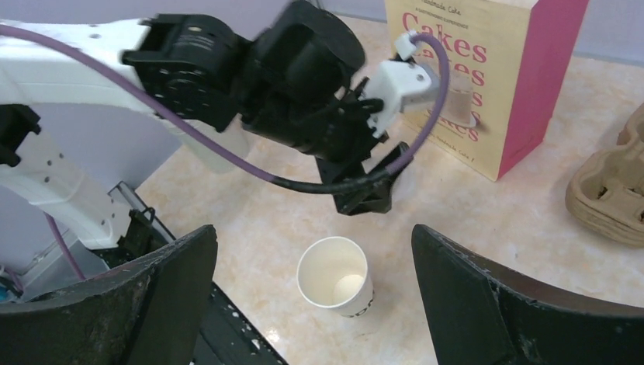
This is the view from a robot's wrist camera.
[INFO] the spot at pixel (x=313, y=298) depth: 42 centimeters
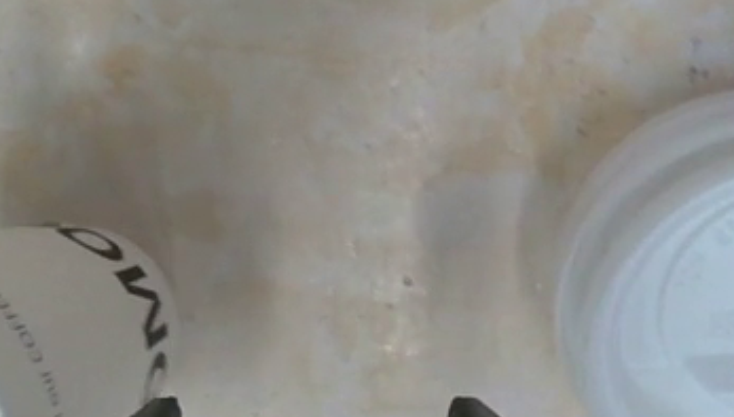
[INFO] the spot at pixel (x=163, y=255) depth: 28 centimeters
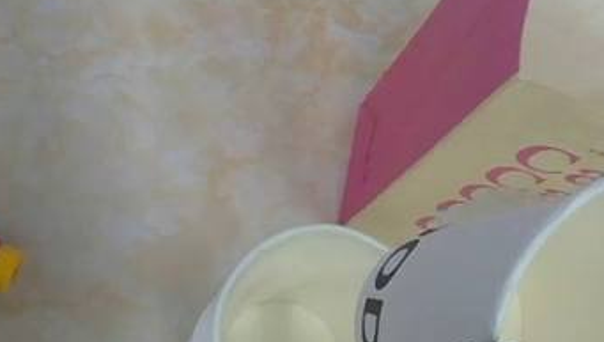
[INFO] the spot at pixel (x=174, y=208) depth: 56 centimeters
